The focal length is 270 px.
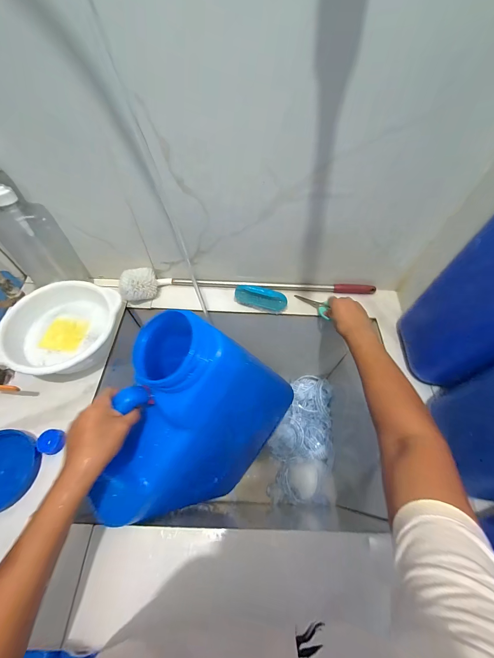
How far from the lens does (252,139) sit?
407 mm

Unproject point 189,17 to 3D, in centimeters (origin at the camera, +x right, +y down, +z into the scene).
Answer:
(-7.0, -37.9, 32.2)

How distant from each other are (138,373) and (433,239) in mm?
600

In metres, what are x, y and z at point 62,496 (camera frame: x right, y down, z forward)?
(-0.205, 0.187, 0.296)

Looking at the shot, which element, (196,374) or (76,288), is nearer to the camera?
(196,374)

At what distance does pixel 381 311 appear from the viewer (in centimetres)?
62.9

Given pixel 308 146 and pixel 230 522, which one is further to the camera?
pixel 230 522

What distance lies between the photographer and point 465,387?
1.352ft

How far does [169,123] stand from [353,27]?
0.255 meters

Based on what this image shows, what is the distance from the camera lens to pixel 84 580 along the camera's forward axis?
377 mm

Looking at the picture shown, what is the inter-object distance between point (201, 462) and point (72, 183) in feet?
1.866

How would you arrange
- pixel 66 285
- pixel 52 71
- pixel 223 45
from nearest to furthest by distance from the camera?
1. pixel 223 45
2. pixel 52 71
3. pixel 66 285

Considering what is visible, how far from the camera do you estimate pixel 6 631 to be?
0.248 meters

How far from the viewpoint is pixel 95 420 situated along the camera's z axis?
340 millimetres

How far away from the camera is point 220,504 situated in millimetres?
759

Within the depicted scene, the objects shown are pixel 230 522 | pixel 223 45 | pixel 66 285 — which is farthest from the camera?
pixel 230 522

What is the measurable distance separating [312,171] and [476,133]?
22.6cm

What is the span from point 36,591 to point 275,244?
0.595 meters

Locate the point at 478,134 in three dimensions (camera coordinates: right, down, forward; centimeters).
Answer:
(32.6, -27.5, 37.4)

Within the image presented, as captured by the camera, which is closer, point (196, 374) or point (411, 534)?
point (411, 534)

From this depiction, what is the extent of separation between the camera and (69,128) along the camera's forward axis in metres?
0.444

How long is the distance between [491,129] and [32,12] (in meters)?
0.624

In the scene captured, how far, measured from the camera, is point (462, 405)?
0.413 meters
